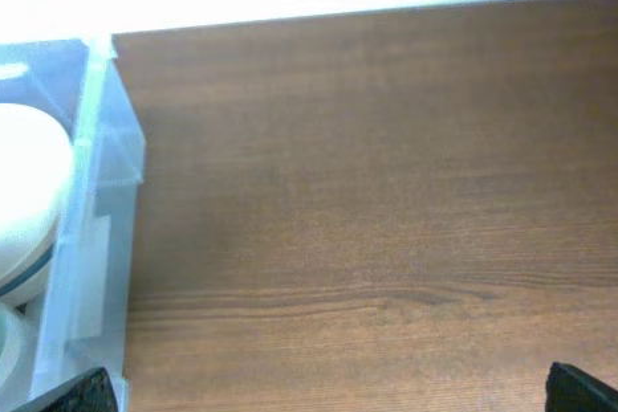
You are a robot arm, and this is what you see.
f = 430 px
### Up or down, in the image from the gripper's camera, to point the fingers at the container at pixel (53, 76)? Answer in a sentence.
For the jaws to point directly at the container at pixel (53, 76), the camera frame direction is up.

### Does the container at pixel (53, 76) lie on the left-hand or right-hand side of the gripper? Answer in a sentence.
To reach the container at pixel (53, 76), the hand has to go left.

